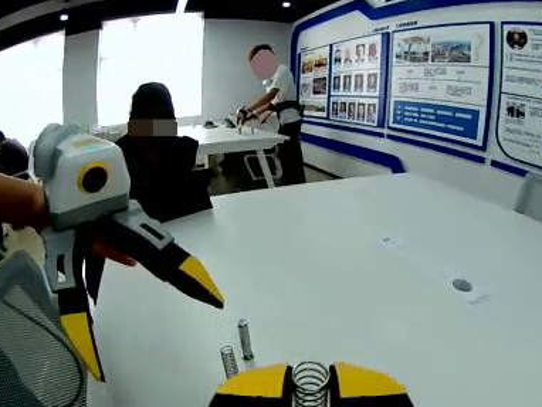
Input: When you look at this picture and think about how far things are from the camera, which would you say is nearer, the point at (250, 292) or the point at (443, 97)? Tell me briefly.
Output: The point at (250, 292) is nearer the lens.
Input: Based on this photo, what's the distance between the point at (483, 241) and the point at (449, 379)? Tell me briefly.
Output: It comes to 0.463m.
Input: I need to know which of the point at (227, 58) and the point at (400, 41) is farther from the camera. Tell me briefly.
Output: The point at (227, 58) is the more distant one.
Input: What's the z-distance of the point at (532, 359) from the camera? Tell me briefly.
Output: Its depth is about 0.244m.
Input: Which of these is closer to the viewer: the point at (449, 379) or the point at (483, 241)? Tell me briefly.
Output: Looks like the point at (449, 379).
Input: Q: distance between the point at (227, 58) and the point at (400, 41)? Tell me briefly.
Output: They're about 2.947m apart.
